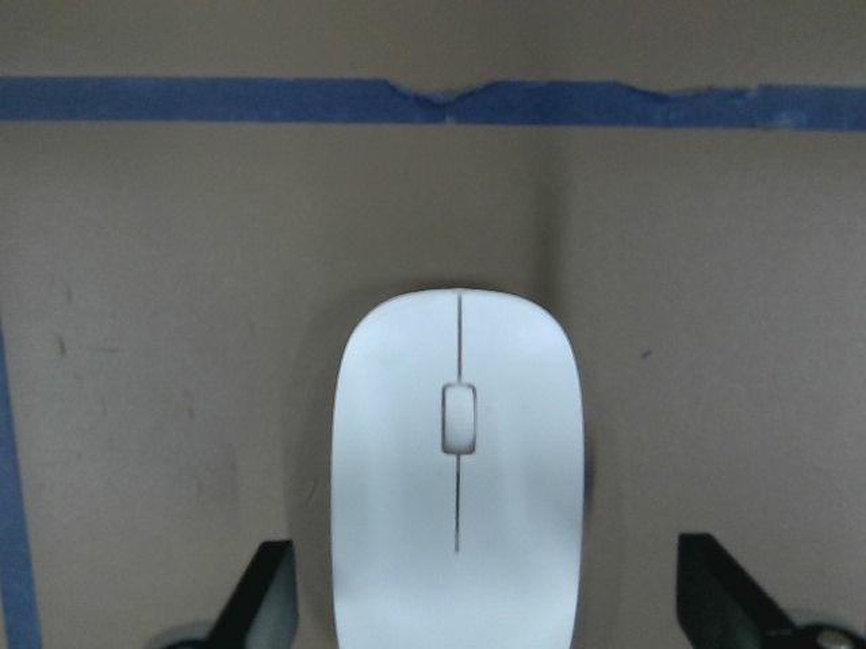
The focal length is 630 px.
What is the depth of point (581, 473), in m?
0.14
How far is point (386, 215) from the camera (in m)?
0.15
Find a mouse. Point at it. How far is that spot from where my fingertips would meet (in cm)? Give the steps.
Where the fingertips would meet: at (482, 552), depth ≈ 16.0 cm
Mouse: at (458, 426), depth ≈ 13.9 cm
Ahead = object depth - fingertip depth = 13.9 - 16.0 = -2.1 cm
Right of the fingertips ≈ -0.7 cm
Down from the fingertips ≈ -3.6 cm
Total distance = √(ahead² + right² + down²) = √((-2.1)² + (-0.7)² + (-3.6)²) = 4.2 cm
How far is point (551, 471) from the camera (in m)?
0.14
